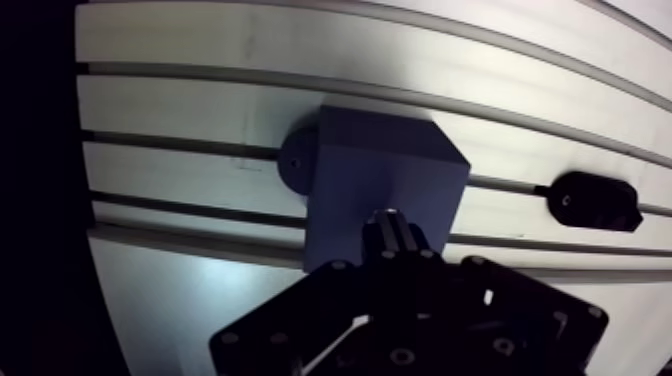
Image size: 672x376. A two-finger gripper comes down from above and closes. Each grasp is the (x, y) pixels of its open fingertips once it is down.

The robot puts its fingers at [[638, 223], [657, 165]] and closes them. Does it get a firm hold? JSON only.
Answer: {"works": false, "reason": "misses"}

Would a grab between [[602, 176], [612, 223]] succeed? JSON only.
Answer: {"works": false, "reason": "slips"}

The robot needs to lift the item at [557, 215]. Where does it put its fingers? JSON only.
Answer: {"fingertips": [[587, 229], [604, 166]]}

